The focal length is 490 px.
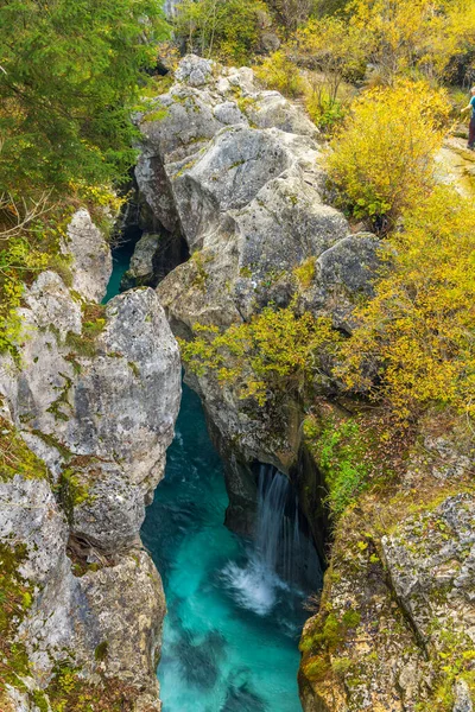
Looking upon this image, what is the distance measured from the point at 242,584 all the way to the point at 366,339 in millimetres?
9748

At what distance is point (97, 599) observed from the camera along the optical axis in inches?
377

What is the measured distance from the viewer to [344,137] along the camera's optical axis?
15992mm

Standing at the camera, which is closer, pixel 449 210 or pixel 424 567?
pixel 424 567

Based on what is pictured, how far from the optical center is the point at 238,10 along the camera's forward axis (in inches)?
1361

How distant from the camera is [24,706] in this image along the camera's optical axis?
6867 mm

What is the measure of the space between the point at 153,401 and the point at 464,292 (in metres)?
7.91

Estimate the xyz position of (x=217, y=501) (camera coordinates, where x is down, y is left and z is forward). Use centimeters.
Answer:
(584, 79, 1959)

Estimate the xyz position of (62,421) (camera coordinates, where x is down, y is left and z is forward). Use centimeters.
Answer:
(149, 396, 1105)

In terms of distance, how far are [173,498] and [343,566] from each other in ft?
34.8

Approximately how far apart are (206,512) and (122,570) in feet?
30.1

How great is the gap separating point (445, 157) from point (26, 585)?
20788 mm

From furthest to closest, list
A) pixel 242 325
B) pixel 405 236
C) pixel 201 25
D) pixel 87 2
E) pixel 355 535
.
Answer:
1. pixel 201 25
2. pixel 242 325
3. pixel 405 236
4. pixel 355 535
5. pixel 87 2

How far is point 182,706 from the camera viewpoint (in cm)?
1283

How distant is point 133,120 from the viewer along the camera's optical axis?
25.6m

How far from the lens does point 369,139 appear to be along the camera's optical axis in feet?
47.5

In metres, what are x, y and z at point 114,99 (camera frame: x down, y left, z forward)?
(-6.19, 2.96, 11.75)

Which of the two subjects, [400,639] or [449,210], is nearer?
[400,639]

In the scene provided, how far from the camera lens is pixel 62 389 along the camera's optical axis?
36.3ft

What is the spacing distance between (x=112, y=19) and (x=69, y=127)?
2133 millimetres

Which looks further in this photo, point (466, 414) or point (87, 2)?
point (466, 414)

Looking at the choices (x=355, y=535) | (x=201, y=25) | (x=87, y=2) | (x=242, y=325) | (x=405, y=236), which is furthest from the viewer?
(x=201, y=25)

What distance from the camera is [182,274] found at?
58.1ft
